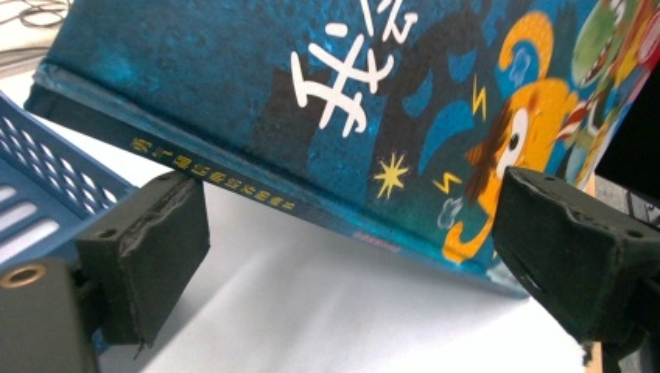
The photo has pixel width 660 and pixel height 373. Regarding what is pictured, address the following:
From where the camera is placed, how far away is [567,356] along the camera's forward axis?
0.752ft

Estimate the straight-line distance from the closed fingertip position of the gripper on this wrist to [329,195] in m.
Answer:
0.013

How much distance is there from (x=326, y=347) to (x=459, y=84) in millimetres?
166

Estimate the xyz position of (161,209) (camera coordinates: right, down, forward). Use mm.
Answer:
(-36, 5, 71)

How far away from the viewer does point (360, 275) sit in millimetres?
246

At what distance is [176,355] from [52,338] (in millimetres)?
172

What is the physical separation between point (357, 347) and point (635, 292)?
17.8 cm

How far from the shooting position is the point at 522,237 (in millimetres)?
78

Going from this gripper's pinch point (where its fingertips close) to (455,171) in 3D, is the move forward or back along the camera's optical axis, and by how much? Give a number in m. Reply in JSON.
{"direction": "forward", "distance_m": 0.036}

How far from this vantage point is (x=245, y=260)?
238 millimetres

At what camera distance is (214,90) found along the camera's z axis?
0.079 metres

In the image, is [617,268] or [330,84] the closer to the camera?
[617,268]

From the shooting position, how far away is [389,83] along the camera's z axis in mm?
102

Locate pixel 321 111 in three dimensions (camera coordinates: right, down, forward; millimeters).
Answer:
(-2, -21, 93)

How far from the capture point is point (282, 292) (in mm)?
226

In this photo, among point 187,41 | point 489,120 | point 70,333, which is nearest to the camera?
point 70,333

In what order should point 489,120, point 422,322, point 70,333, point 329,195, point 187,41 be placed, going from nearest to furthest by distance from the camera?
point 70,333 → point 187,41 → point 329,195 → point 489,120 → point 422,322

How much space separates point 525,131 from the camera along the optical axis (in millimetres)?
167

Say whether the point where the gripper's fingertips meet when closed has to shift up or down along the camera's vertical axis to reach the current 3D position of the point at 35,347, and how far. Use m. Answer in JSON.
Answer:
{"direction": "down", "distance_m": 0.018}

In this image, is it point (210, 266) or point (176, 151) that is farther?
point (210, 266)

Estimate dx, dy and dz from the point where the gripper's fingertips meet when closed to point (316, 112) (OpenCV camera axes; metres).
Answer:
(-0.013, -0.022, -0.019)

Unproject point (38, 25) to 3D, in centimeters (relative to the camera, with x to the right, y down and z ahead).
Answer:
(-140.6, -77.8, 161.9)

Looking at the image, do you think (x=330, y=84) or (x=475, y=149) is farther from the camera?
(x=475, y=149)

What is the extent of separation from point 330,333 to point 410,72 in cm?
17.0

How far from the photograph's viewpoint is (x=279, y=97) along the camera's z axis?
86 mm

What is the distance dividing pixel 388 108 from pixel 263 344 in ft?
0.538

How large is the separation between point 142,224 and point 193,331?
0.532 ft
